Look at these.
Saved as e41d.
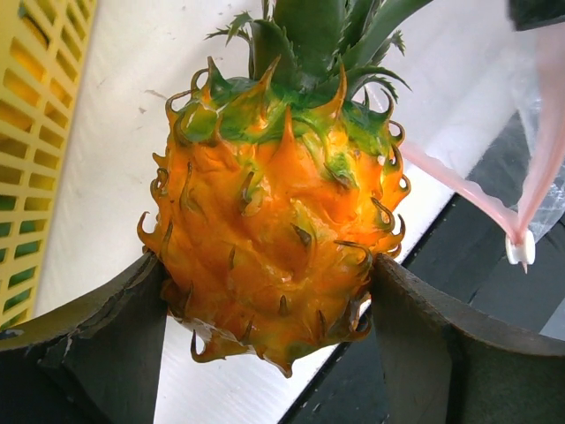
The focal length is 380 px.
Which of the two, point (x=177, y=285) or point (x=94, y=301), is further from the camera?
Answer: Point (x=177, y=285)
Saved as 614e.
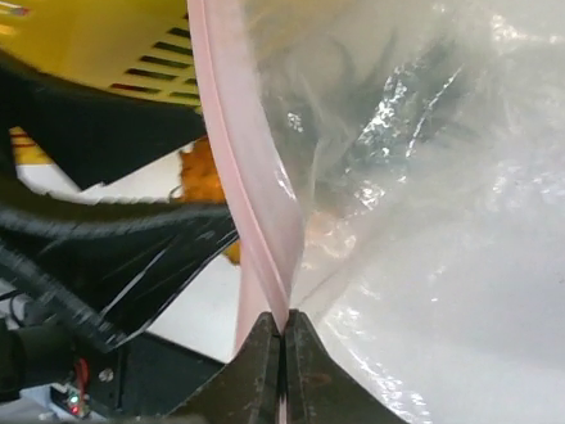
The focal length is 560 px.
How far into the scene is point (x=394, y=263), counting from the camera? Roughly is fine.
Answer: About 332 millimeters
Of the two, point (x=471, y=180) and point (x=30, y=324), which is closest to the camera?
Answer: Point (x=471, y=180)
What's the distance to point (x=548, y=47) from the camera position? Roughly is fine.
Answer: About 297 millimeters
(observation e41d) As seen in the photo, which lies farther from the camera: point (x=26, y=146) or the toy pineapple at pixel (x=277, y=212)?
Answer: Point (x=26, y=146)
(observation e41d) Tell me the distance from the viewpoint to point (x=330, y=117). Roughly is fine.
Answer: About 110 millimeters
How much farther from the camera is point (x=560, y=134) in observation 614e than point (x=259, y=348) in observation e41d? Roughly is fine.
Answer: 170 millimeters
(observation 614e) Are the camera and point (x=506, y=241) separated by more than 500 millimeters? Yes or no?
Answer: No
